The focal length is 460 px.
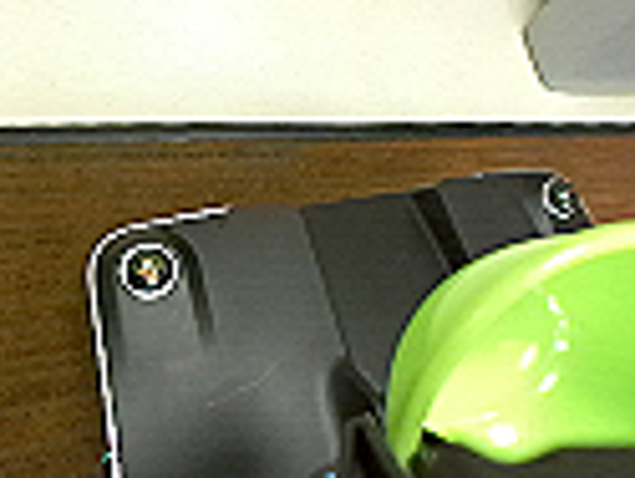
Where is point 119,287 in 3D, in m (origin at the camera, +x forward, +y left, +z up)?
(0.437, 0.191, -0.046)

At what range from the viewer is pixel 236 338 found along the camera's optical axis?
1.481 feet

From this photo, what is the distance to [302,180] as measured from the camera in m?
0.680

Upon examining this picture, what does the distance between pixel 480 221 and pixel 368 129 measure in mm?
403

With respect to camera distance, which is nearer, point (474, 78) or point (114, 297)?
point (114, 297)

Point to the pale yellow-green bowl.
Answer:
[571, 348]

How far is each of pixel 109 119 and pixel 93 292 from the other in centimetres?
47.0

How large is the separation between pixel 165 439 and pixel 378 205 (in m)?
0.385

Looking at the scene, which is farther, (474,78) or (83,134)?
(474,78)

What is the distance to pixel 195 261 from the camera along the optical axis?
1.543 feet

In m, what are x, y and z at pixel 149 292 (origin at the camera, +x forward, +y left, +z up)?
(0.442, 0.163, -0.052)

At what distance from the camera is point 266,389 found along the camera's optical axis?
1.444 ft

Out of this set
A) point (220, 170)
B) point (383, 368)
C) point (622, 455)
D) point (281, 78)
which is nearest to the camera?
point (622, 455)

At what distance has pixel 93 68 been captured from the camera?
802 mm

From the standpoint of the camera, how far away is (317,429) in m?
0.436

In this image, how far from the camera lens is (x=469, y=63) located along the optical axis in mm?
1061

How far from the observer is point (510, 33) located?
1107 mm

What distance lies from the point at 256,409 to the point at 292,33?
766 millimetres
